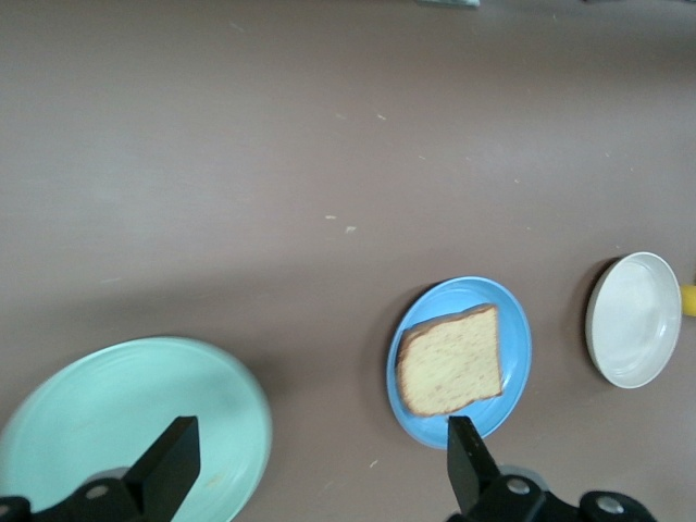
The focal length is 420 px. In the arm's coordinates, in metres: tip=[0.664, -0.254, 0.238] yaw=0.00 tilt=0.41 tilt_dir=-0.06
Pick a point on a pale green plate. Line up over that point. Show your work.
Pale green plate: at (108, 413)
Where the gripper would land: (233, 307)
Gap right in the picture ≈ -0.108 m
Gap up in the picture ≈ -0.078 m
Picture right, in the arm's axes = (cos(yaw), sin(yaw)) = (cos(0.00), sin(0.00)) = (1.000, 0.000)
Picture up, in the arm's axes = (-sin(yaw), cos(yaw)) = (0.000, 1.000)
Move = gap right × picture right + gap up × picture up = -0.108 × (1.000, 0.000) + (-0.078) × (0.000, 1.000) = (-0.108, -0.078) m
New position = tip + move = (0.664, -0.254) + (-0.108, -0.078) = (0.556, -0.332) m
Distance to move = √((-0.108)² + (-0.078)²) = 0.133 m
Already lined up (within 0.02 m)? 0.133 ≥ 0.02, so no
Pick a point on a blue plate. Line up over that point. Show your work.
Blue plate: at (512, 325)
Where the gripper would land: (233, 307)
Gap right in the picture ≈ 0.321 m
Gap up in the picture ≈ -0.053 m
Picture right, in the arm's axes = (cos(yaw), sin(yaw)) = (cos(0.00), sin(0.00)) = (1.000, 0.000)
Picture up, in the arm's axes = (-sin(yaw), cos(yaw)) = (0.000, 1.000)
Move = gap right × picture right + gap up × picture up = 0.321 × (1.000, 0.000) + (-0.053) × (0.000, 1.000) = (0.321, -0.053) m
New position = tip + move = (0.664, -0.254) + (0.321, -0.053) = (0.985, -0.307) m
Distance to move = √(0.321² + (-0.053)²) = 0.325 m
Already lined up (within 0.02 m)? 0.325 ≥ 0.02, so no
